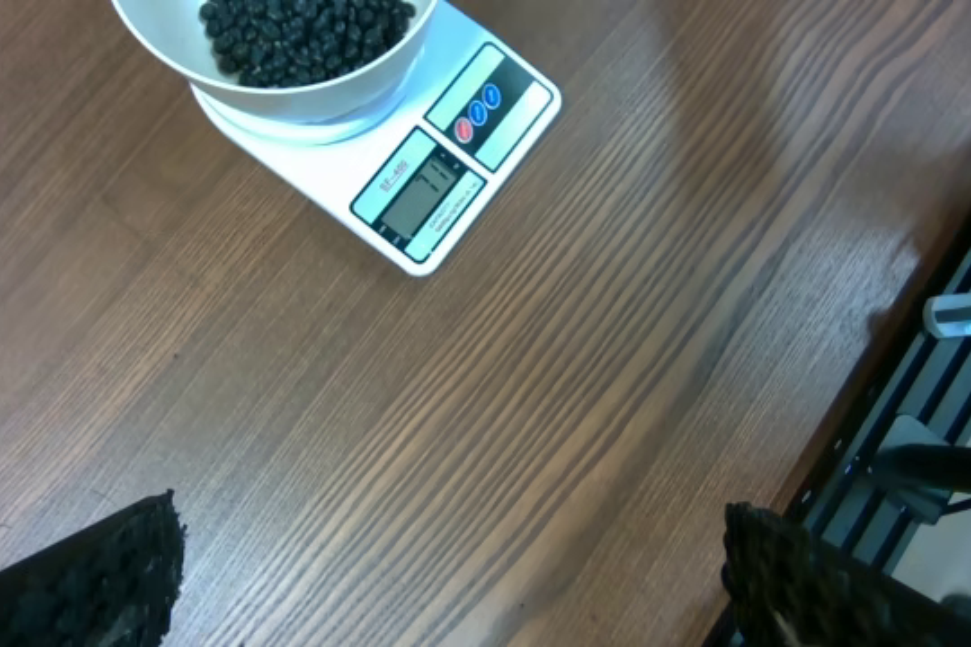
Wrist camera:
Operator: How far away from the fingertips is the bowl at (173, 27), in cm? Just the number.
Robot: 32.5
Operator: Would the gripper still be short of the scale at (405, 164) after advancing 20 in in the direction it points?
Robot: No
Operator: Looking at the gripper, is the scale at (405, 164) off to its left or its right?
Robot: left
